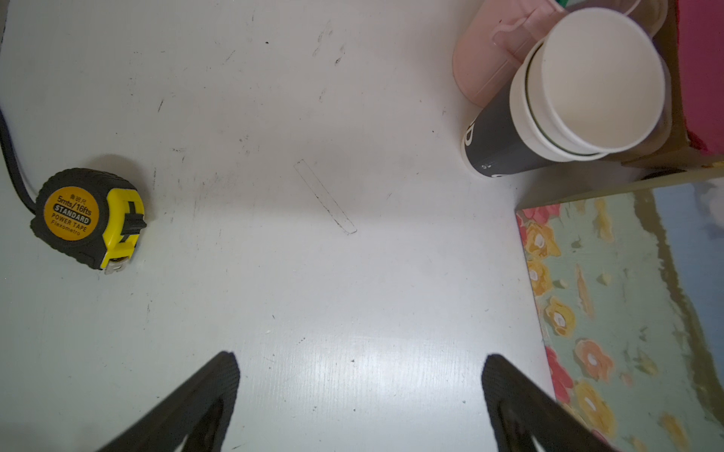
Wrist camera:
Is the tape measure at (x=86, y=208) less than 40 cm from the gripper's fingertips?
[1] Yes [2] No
1
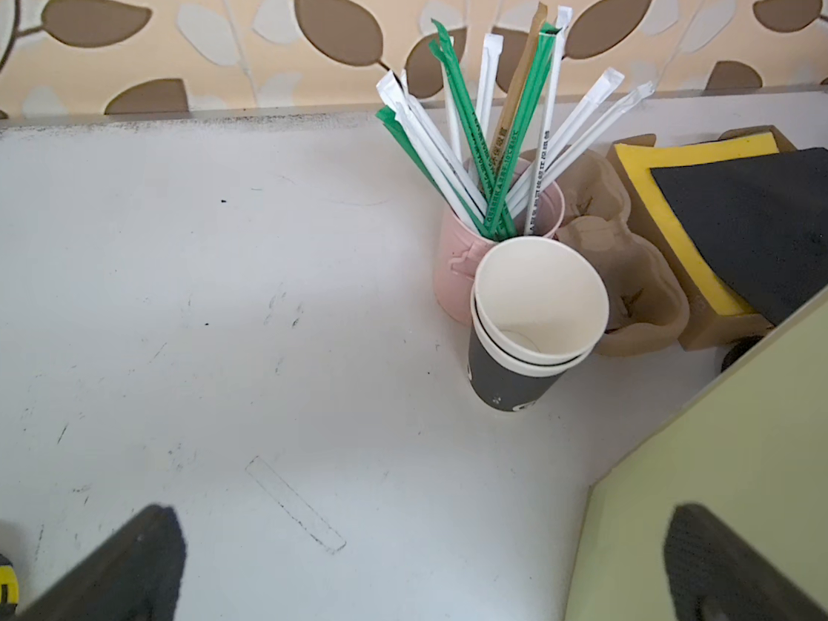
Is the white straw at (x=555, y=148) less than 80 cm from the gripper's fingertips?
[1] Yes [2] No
1
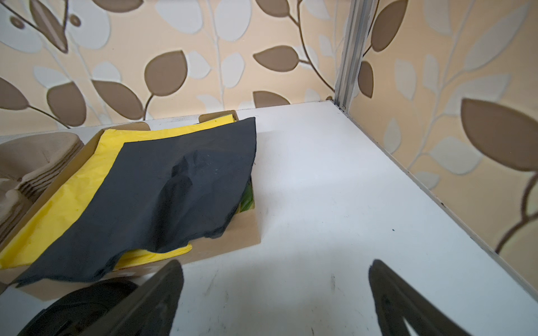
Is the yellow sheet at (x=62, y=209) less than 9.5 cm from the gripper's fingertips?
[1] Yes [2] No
2
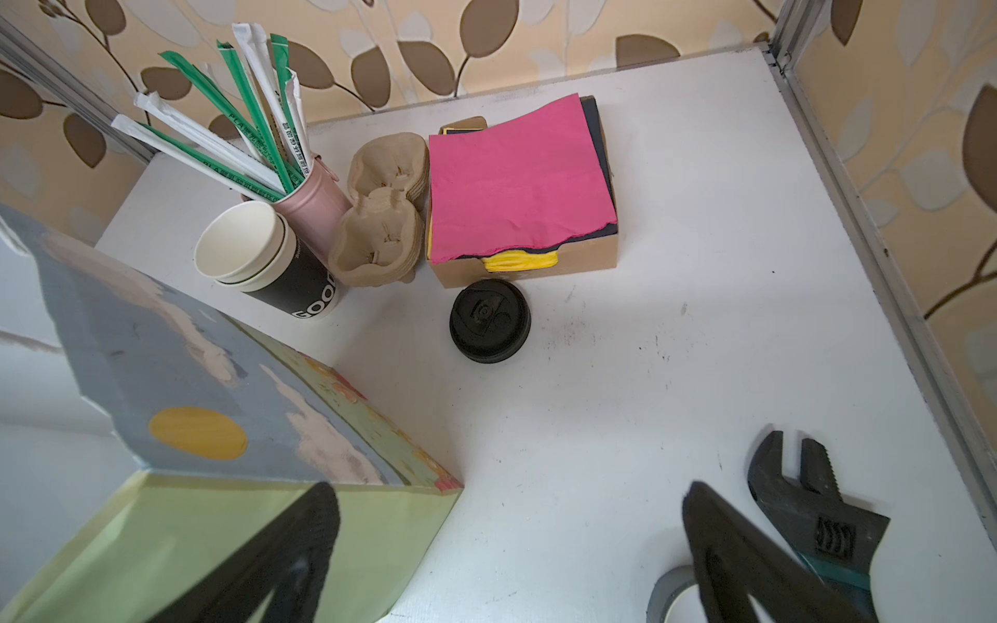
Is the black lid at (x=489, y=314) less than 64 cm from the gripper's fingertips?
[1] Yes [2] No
1
